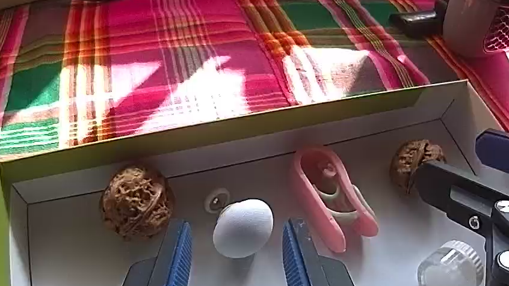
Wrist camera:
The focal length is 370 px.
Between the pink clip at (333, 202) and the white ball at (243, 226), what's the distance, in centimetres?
Around 4.5 centimetres.
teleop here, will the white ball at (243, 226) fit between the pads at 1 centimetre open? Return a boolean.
False
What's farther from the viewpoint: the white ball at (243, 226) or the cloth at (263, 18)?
The cloth.
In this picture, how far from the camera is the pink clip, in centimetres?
Around 15.5 centimetres.
